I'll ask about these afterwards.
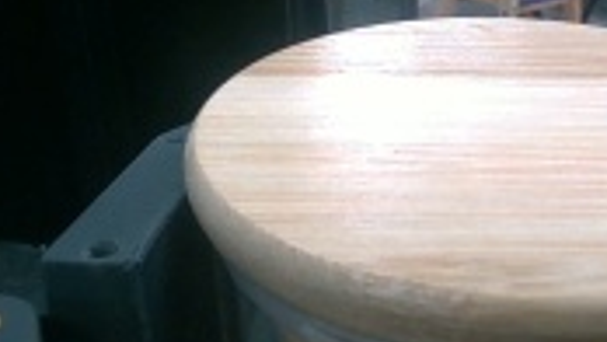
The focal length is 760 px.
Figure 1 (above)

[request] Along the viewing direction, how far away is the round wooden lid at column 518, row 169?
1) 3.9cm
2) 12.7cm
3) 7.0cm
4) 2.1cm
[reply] 3) 7.0cm
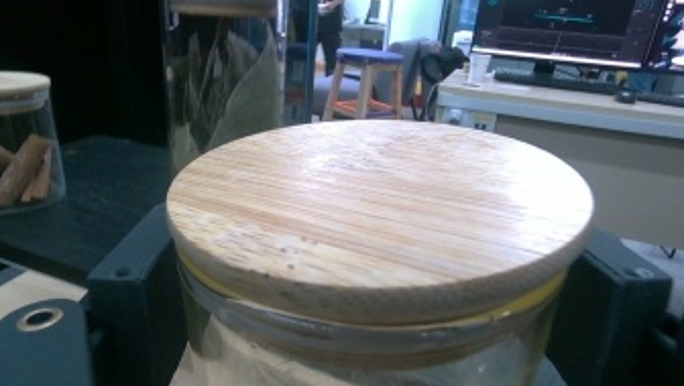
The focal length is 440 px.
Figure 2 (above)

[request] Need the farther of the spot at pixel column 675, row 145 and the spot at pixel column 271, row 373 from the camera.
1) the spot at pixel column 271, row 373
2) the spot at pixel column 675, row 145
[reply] 2) the spot at pixel column 675, row 145
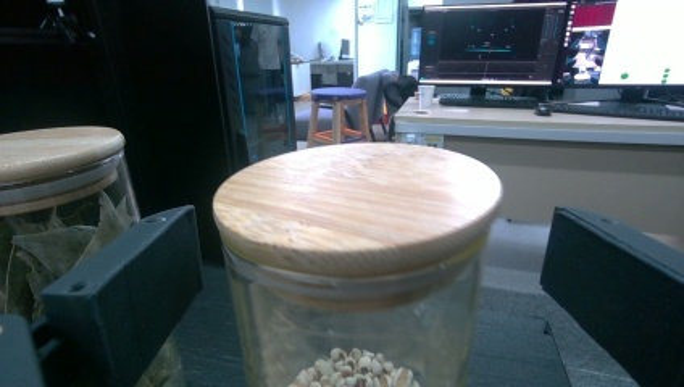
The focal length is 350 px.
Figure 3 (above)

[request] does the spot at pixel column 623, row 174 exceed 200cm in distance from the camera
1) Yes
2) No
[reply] 2) No
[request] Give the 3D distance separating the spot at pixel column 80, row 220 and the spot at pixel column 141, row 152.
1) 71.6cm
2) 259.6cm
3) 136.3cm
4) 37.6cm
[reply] 3) 136.3cm
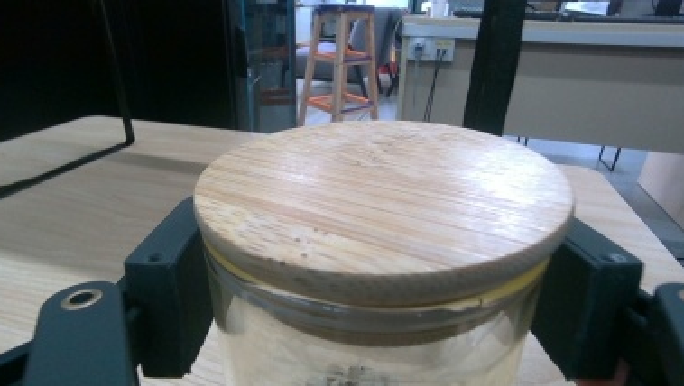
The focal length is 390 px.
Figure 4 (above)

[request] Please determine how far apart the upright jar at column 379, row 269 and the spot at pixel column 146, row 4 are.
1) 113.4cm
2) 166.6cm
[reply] 2) 166.6cm
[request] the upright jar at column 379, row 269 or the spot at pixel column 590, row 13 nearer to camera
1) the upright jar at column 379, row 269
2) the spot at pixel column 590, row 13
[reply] 1) the upright jar at column 379, row 269
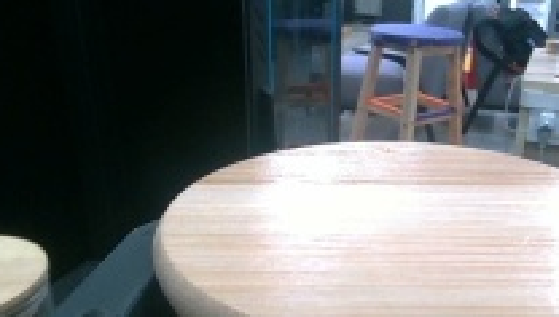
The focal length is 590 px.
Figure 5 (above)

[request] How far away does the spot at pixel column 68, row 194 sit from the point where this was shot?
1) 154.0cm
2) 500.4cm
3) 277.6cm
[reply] 1) 154.0cm
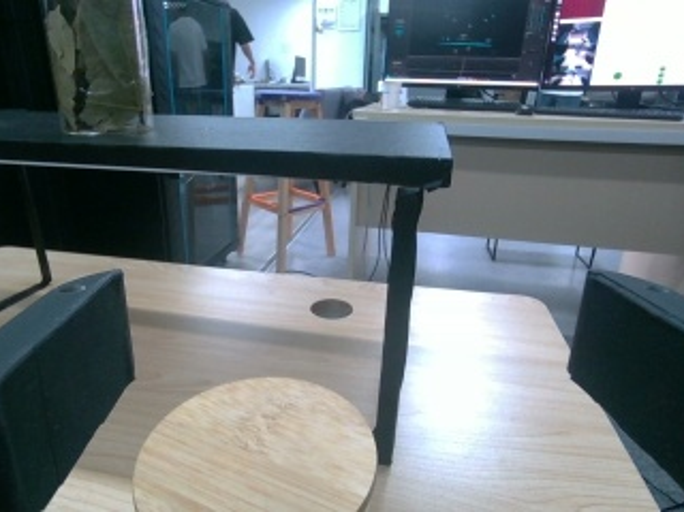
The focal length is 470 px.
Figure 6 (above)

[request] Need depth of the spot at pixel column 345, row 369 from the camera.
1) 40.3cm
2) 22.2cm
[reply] 1) 40.3cm
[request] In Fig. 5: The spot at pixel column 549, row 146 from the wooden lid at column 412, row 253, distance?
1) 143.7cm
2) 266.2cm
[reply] 1) 143.7cm
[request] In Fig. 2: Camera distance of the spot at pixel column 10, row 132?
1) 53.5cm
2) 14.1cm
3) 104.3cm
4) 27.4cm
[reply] 4) 27.4cm
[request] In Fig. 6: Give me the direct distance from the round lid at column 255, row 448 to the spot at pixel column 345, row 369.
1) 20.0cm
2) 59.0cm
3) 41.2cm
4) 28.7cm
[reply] 4) 28.7cm
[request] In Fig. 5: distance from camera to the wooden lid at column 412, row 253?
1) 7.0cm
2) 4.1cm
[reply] 1) 7.0cm
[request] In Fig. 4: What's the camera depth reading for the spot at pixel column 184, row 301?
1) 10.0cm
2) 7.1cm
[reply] 2) 7.1cm
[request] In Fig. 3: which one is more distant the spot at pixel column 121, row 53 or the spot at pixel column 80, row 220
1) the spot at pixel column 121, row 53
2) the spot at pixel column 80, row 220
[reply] 1) the spot at pixel column 121, row 53
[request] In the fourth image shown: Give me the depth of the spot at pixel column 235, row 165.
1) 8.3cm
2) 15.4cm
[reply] 1) 8.3cm
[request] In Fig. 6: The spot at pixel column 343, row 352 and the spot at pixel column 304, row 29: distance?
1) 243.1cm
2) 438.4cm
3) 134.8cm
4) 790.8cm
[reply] 2) 438.4cm
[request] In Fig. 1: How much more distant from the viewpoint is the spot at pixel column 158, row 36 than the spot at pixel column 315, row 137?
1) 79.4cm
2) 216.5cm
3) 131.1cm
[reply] 3) 131.1cm
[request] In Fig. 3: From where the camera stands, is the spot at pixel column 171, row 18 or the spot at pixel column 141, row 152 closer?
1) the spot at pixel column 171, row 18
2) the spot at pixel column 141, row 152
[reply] 1) the spot at pixel column 171, row 18
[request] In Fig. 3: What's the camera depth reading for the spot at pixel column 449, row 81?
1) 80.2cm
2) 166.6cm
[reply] 2) 166.6cm
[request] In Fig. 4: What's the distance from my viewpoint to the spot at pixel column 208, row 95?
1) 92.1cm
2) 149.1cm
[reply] 2) 149.1cm
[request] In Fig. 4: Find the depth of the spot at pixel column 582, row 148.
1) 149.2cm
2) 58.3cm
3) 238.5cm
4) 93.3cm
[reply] 3) 238.5cm
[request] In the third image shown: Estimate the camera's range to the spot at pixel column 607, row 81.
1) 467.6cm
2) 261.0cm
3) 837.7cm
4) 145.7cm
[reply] 4) 145.7cm
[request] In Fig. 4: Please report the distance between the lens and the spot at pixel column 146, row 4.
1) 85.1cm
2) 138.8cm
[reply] 2) 138.8cm
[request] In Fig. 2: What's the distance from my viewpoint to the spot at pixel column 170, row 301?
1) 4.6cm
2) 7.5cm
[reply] 2) 7.5cm
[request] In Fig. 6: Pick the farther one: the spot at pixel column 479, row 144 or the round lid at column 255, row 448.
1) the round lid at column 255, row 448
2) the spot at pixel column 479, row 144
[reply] 2) the spot at pixel column 479, row 144
